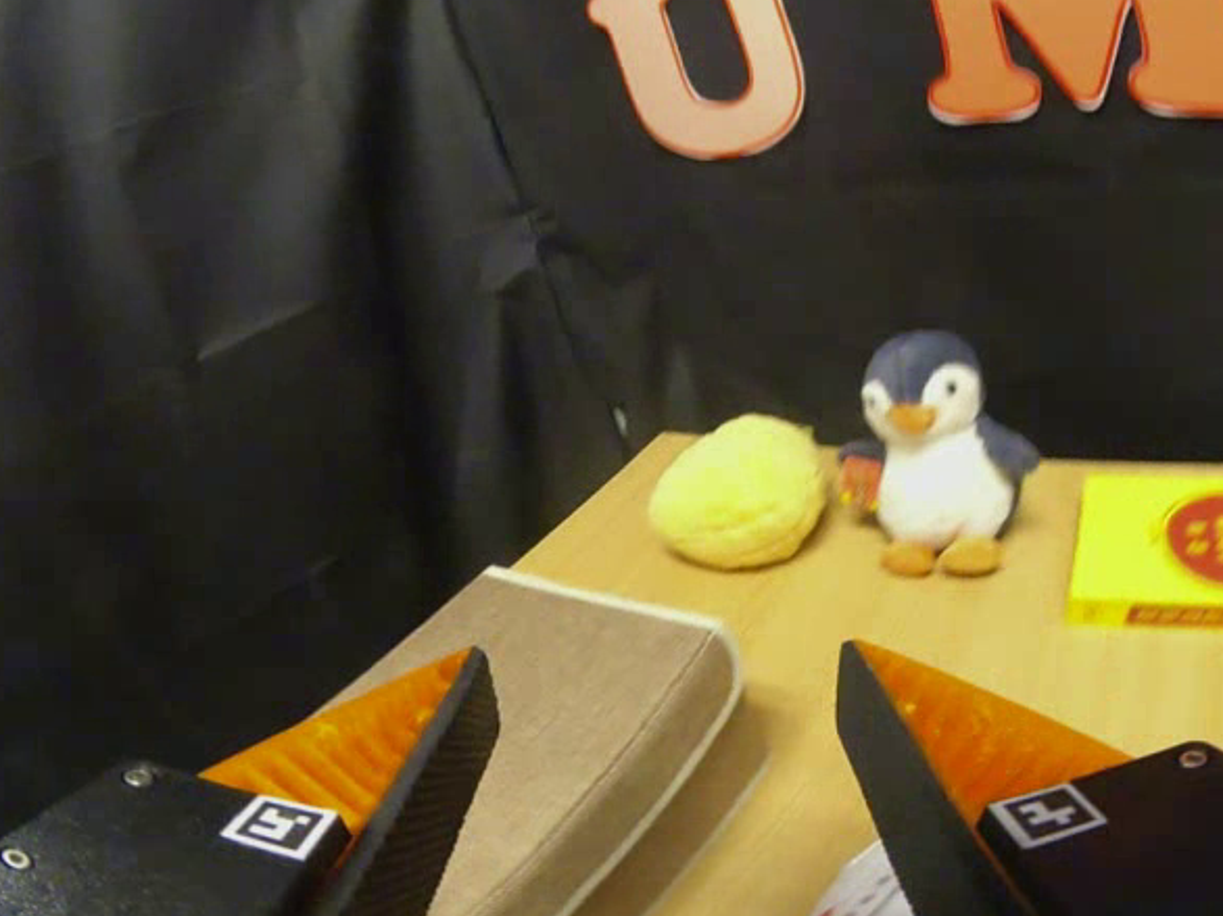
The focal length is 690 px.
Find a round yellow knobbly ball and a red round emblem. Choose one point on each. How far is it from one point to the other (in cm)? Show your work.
Round yellow knobbly ball: at (737, 493), depth ~ 58.1 cm
Red round emblem: at (1217, 551), depth ~ 38.9 cm
Offset across the image ~ 37.4 cm
Depth offset = 58.1 - 38.9 = 19.2 cm
Straight-line distance = sqrt(offset across the image**2 + depth offset**2) = sqrt(37.4**2 + 19.2**2) = 42.0 cm
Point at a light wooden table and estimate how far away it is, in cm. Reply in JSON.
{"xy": [1180, 683], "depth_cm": 32.9}
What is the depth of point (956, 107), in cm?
60.0
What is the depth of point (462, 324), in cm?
105.9
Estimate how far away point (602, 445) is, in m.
1.19
